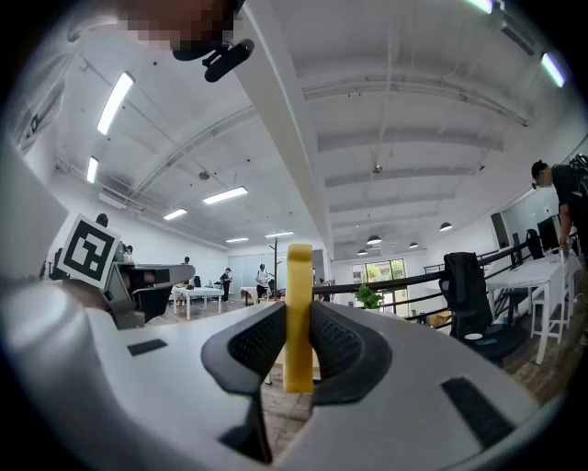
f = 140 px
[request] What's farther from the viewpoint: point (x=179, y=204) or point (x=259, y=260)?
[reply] Point (x=259, y=260)
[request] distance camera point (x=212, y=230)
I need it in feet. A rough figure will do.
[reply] ~21 ft
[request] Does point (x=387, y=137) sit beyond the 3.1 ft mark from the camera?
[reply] Yep
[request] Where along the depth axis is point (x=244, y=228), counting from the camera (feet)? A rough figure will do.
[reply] ~23 ft
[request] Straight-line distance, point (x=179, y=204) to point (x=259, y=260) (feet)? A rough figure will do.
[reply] ~14 ft
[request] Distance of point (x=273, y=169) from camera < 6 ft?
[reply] Nope
